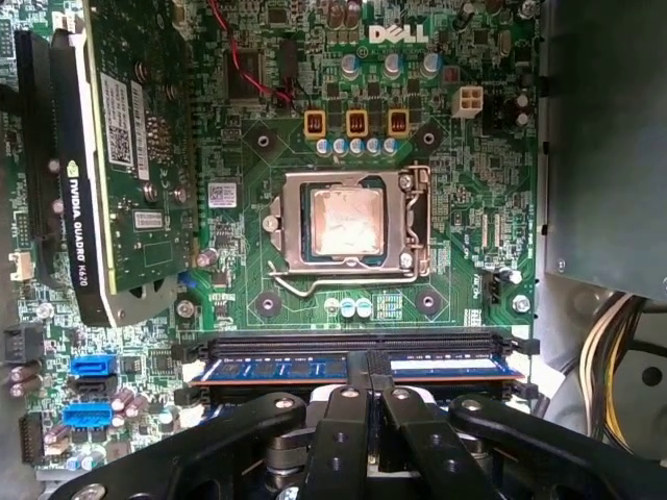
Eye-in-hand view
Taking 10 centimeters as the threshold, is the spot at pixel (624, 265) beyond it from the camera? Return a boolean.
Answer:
true
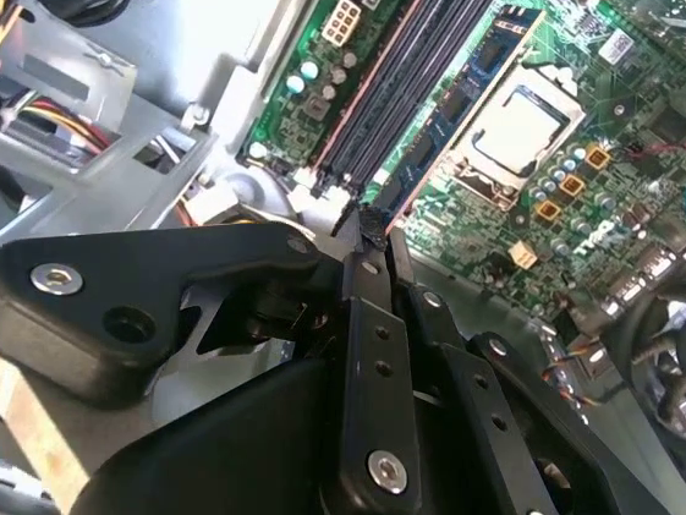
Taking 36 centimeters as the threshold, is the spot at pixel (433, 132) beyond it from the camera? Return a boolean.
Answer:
false
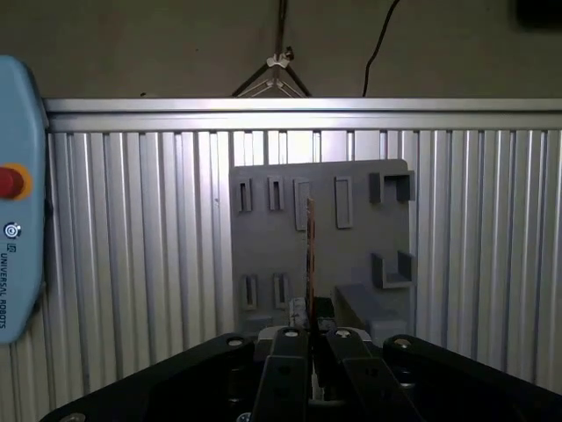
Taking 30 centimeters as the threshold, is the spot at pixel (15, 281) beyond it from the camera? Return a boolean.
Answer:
true
